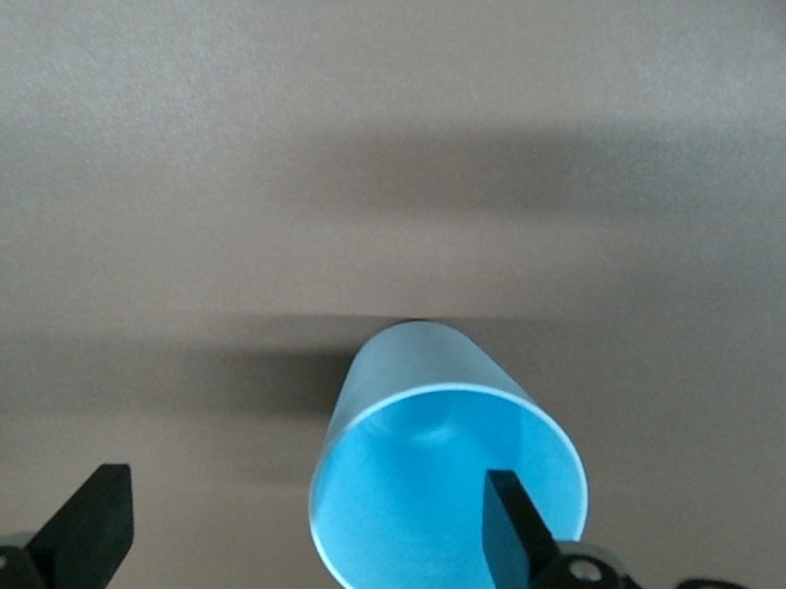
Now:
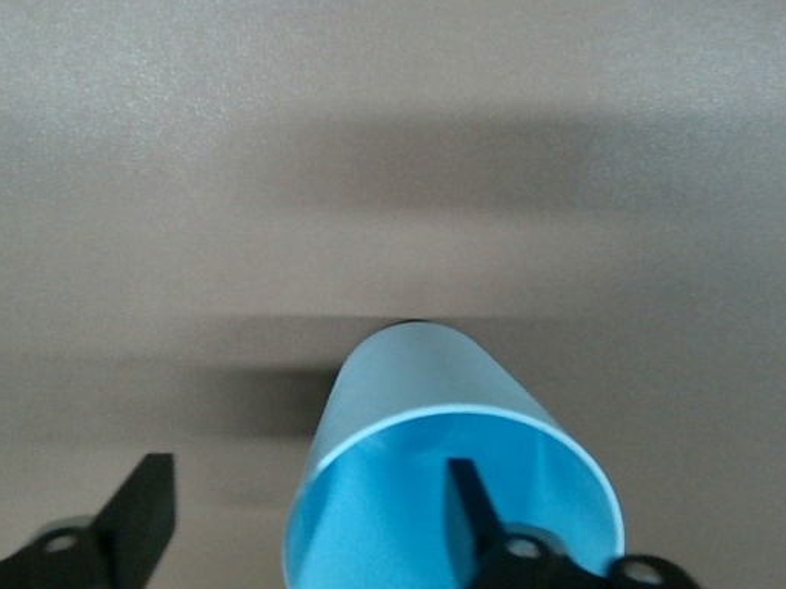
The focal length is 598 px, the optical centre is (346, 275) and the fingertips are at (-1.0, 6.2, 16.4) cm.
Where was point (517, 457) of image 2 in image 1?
[504, 435]
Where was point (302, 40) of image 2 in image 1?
[322, 79]
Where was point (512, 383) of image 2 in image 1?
[503, 375]
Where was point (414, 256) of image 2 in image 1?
[417, 263]
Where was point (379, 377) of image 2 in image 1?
[386, 365]
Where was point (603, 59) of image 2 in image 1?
[580, 97]
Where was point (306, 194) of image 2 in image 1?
[323, 209]
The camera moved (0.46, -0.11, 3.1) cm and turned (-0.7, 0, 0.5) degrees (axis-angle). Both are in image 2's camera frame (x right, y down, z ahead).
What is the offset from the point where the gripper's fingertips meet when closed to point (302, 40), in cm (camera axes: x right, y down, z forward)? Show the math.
Match in image 1: (322, 79)
Lens distortion: small
Without the rotation = (322, 79) rotated by (0.7, 0, -0.5) degrees = (320, 71)
Disparity in y = 71 − 40 = 31 px
Pixels from centre = 71 − 275 = -204 px
Depth = (focal length × move down − pixels from centre × move ahead) / disparity = (598 × (-0.11) − (-204) × 3.1) / 31 = (-65.78 − (-632.4)) / 31 = 566.62 / 31 = 18.3 cm
Right of the camera = (x − centre x) × depth / focal length = (302 − 346) × 18.3 / 598 = -1.3 cm
Down from the camera = (y − centre y) × depth / focal length = (40 − 275) × 18.3 / 598 = -7.2 cm
From the fingertips = (right, down, depth) − fingertips = (-1.3, -7.2, 18.3) − (-1.0, 6.2, 16.4) = (-0.3, -13.4, 1.9) cm
Would the fingertips close on that exact spot? no
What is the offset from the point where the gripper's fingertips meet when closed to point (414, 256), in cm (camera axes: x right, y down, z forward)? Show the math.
Match in image 1: (417, 263)
Lens distortion: small
Without the rotation = (417, 263) rotated by (0.7, 0, -0.5) degrees = (417, 255)
Disparity in x = 417 − 414 = 3 px, too small to triangulate
Estimated depth ≈ 20.1 cm
Right of the camera = (x − centre x) × depth / focal length = (414 − 346) × 20.1 / 598 = 2.3 cm
Down from the camera = (y − centre y) × depth / focal length = (256 − 275) × 20.1 / 598 = -0.6 cm
From the fingertips = (right, down, depth) − fingertips = (2.3, -0.6, 20.1) − (-1.0, 6.2, 16.4) = (3.3, -6.8, 3.7) cm
Would the fingertips close on that exact spot? no
